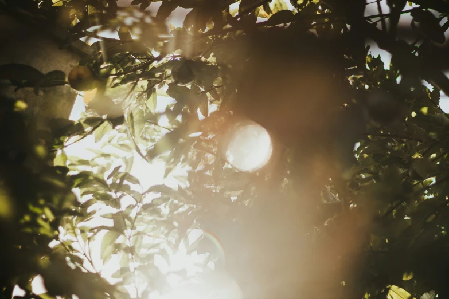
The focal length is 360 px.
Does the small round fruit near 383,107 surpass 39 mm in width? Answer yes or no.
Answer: yes
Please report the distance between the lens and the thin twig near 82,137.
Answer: 680 mm
